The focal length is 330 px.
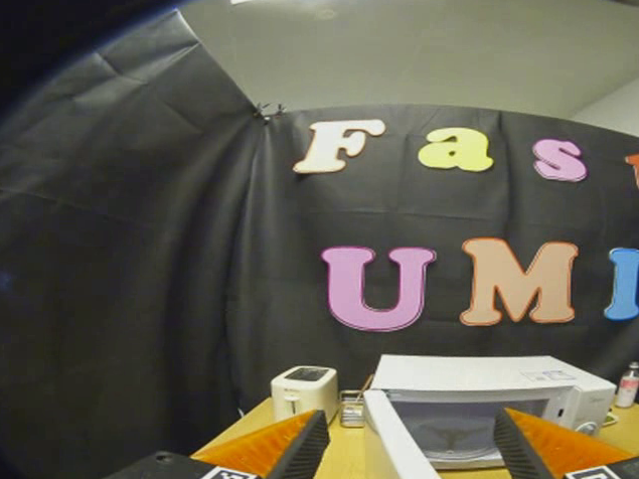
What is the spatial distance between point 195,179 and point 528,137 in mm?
1008

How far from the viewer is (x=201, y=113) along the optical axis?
2.898ft

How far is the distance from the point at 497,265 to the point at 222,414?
966mm

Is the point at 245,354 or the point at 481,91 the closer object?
the point at 245,354

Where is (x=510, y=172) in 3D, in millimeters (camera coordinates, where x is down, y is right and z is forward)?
(-249, 540, 809)

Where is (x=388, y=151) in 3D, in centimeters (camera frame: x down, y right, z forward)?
(-31.1, 19.5, 93.7)

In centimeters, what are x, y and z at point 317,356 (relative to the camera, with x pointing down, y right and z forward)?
(37.2, -1.9, 85.8)

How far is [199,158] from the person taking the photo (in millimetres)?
898

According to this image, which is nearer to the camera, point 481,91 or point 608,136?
point 608,136

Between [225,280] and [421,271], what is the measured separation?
0.591 meters

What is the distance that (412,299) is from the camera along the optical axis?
32.49 inches

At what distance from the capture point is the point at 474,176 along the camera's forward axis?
0.845 metres

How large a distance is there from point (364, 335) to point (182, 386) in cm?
54.7

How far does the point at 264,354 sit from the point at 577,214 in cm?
104.9

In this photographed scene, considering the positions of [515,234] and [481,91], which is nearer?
[515,234]

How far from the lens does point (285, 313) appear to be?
0.907 meters

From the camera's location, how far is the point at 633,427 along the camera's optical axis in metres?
0.327

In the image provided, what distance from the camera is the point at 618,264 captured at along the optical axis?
2.042 feet

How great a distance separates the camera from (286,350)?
88.2 centimetres

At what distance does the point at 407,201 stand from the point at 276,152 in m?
0.466

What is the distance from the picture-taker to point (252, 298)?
0.940 meters
